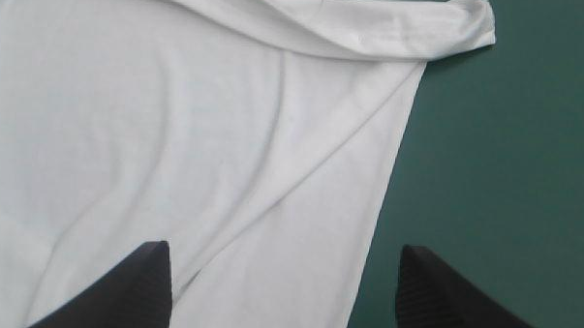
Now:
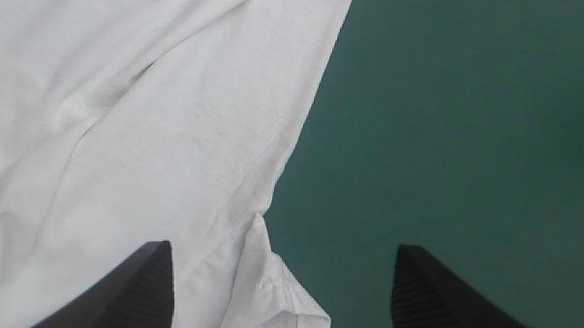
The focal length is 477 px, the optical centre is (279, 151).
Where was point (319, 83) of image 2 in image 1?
[362, 270]
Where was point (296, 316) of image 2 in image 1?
out of view
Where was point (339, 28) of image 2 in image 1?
[378, 209]
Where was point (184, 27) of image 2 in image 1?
[228, 231]
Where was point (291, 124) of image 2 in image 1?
[335, 317]
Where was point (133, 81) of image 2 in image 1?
[187, 287]
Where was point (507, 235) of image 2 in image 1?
out of view
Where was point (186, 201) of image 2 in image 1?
out of view
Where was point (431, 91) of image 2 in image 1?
[493, 267]
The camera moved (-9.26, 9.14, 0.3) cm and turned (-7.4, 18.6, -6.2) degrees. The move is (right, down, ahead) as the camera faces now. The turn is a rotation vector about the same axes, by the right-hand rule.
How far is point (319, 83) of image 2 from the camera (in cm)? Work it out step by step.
Same point in image 1: (362, 270)
Lens distortion: small
With the camera's turn undone = (362, 270) rotated by (7.4, -18.6, 6.2) degrees = (196, 206)
Disparity in x = 196 - 319 = -123 px
Pixels from centre = 196 - 279 = -83 px
Depth = (focal length · move right - pixels from centre · move ahead) / disparity = (477 · (-9.26) - (-83) · 0.3) / (-123) = (-4417.02 - (-24.9)) / (-123) = -4392.12 / (-123) = 35.7 cm
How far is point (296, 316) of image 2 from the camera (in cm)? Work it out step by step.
Same point in image 1: out of view, so can't triangulate
Estimated depth ≈ 33.0 cm
